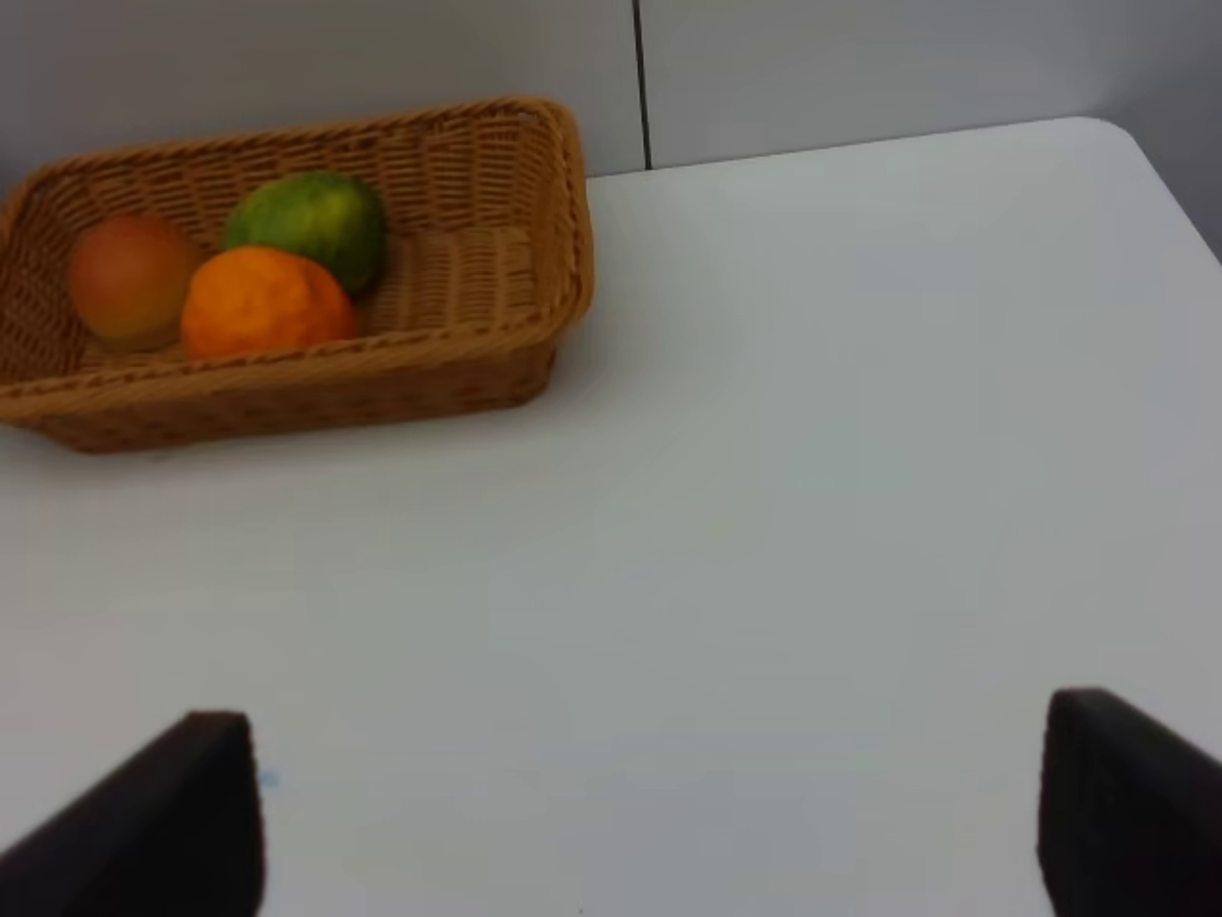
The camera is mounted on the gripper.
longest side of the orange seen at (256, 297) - 0.07 m.
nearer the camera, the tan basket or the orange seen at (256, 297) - The orange.
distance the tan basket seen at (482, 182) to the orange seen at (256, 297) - 0.16 m.
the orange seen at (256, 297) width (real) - 0.05 m.
